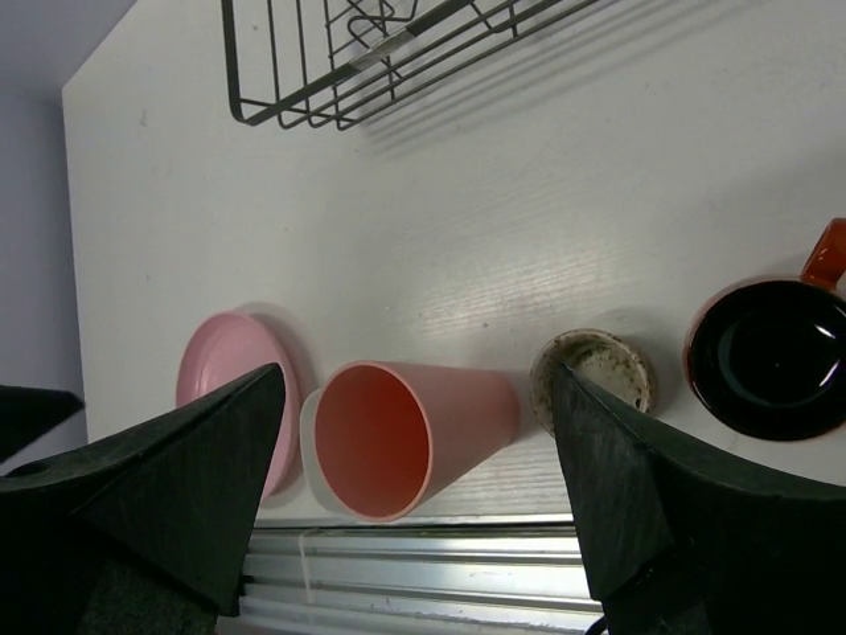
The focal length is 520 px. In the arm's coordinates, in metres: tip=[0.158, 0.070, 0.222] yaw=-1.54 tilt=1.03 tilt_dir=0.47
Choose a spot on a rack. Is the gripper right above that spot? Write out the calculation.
Rack: at (374, 53)
Going straight down, the gripper lands at: (615, 351)
Gap right in the image ≈ -0.121 m
Gap up in the image ≈ 0.180 m
Image right, in the arm's axes = (cos(yaw), sin(yaw)) = (cos(-1.54), sin(-1.54)) = (0.031, -1.000)
Image up, in the arm's axes = (-sin(yaw), cos(yaw)) = (1.000, 0.031)
Move = gap right × image right + gap up × image up = -0.121 × (0.031, -1.000) + 0.180 × (1.000, 0.031) = (0.176, 0.127) m
Goal = tip + move = (0.158, 0.070) + (0.176, 0.127) = (0.334, 0.197) m
Distance to move = √(0.176² + 0.127²) = 0.217 m
Lined up (within 0.02 m)? 0.217 ≥ 0.02, so no
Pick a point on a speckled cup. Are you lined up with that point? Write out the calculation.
Speckled cup: at (606, 360)
Going straight down, the gripper lands at: (615, 351)
Gap right in the image ≈ -0.013 m
Gap up in the image ≈ -0.008 m
Image right, in the arm's axes = (cos(yaw), sin(yaw)) = (cos(-1.54), sin(-1.54)) = (0.031, -1.000)
Image up, in the arm's axes = (-sin(yaw), cos(yaw)) = (1.000, 0.031)
Move = gap right × image right + gap up × image up = -0.013 × (0.031, -1.000) + (-0.008) × (1.000, 0.031) = (-0.008, 0.013) m
Goal = tip + move = (0.158, 0.070) + (-0.008, 0.013) = (0.150, 0.083) m
Distance to move = √((-0.008)² + 0.013²) = 0.015 m
Lined up (within 0.02 m)? 0.015 < 0.02, so yes
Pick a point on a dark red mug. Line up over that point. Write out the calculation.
Dark red mug: at (764, 349)
Going straight down, the gripper lands at: (615, 351)
Gap right in the image ≈ 0.074 m
Gap up in the image ≈ 0.003 m
Image right, in the arm's axes = (cos(yaw), sin(yaw)) = (cos(-1.54), sin(-1.54)) = (0.031, -1.000)
Image up, in the arm's axes = (-sin(yaw), cos(yaw)) = (1.000, 0.031)
Move = gap right × image right + gap up × image up = 0.074 × (0.031, -1.000) + 0.003 × (1.000, 0.031) = (0.005, -0.074) m
Goal = tip + move = (0.158, 0.070) + (0.005, -0.074) = (0.163, -0.004) m
Distance to move = √(0.005² + (-0.074)²) = 0.074 m
Lined up to begin with (within 0.02 m)? 0.074 ≥ 0.02, so no
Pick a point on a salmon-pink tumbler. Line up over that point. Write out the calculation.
Salmon-pink tumbler: at (401, 429)
Going straight down, the gripper lands at: (615, 351)
Gap right in the image ≈ -0.129 m
Gap up in the image ≈ -0.055 m
Image right, in the arm's axes = (cos(yaw), sin(yaw)) = (cos(-1.54), sin(-1.54)) = (0.031, -1.000)
Image up, in the arm's axes = (-sin(yaw), cos(yaw)) = (1.000, 0.031)
Move = gap right × image right + gap up × image up = -0.129 × (0.031, -1.000) + (-0.055) × (1.000, 0.031) = (-0.059, 0.127) m
Goal = tip + move = (0.158, 0.070) + (-0.059, 0.127) = (0.099, 0.197) m
Distance to move = √((-0.059)² + 0.127²) = 0.140 m
Lined up to begin with (within 0.02 m)? 0.140 ≥ 0.02, so no
